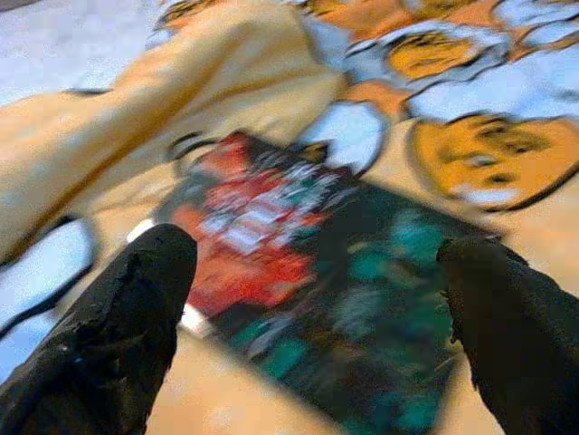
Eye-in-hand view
<question>I'd like the distance from the camera to pixel (105, 236). Report lengths in centimetres. Round it.</question>
<answer>It's 24 cm away.</answer>
<question>Who's farther from the camera here, pixel (317, 203) or pixel (457, 303)?</question>
<answer>Pixel (317, 203) is further.</answer>
<question>Checking: how far is pixel (374, 23) from my camera right now? Report lengths in centimetres. Round it.</question>
<answer>The camera is 52 cm from pixel (374, 23).</answer>
<question>Is pixel (156, 92) farther from the camera than pixel (259, 374)? (yes/no)</question>
<answer>Yes</answer>
<question>Estimate the distance that separates pixel (374, 23) and pixel (105, 236). Report lengths in centimetres. Round it.</question>
<answer>About 46 cm apart.</answer>
